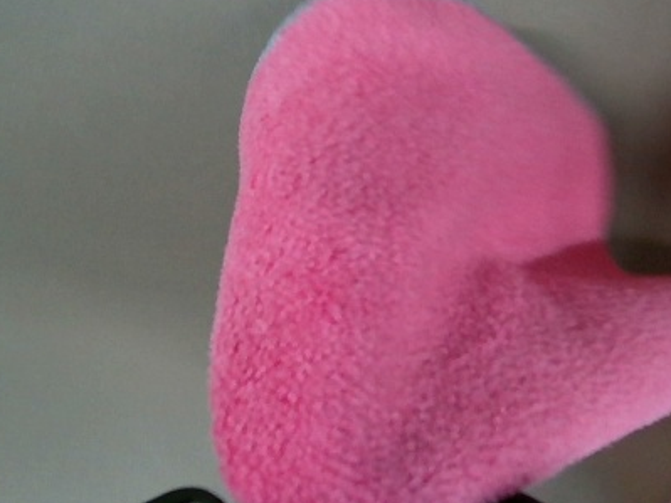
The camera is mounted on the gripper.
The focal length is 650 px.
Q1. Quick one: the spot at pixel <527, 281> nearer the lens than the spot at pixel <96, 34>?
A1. yep

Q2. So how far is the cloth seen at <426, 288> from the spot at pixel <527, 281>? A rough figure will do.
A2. 24 mm

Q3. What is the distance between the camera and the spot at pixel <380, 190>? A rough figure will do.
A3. 133 mm

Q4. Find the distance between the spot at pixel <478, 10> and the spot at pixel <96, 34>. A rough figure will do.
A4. 145 mm

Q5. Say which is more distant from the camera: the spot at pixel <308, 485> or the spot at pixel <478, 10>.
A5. the spot at pixel <478, 10>

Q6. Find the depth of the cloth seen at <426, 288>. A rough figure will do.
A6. 125 mm

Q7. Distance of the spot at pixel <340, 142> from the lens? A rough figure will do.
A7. 138 mm

